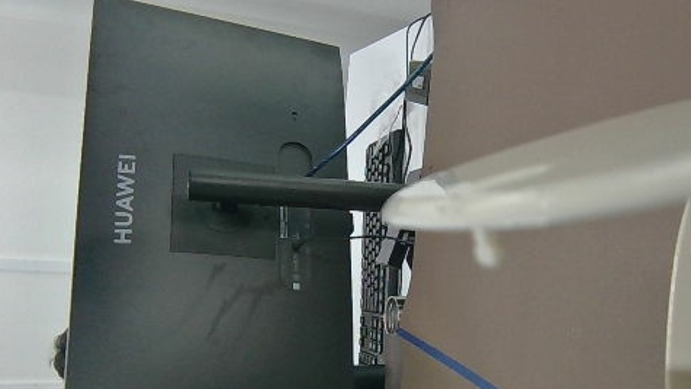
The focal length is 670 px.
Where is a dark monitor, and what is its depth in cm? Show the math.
Pixel: (212, 320)
Endpoints: (78, 220), (346, 238)
Apparent size = √((346 − 78)² + (238 − 220)²) = 269 px
Actual size ≈ 30.8 cm
Distance = focal length × actual size / apparent size = 670 × 30.8 / 269 = 76.7 cm
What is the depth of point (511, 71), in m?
0.551
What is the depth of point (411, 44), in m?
1.031
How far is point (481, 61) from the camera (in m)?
0.601
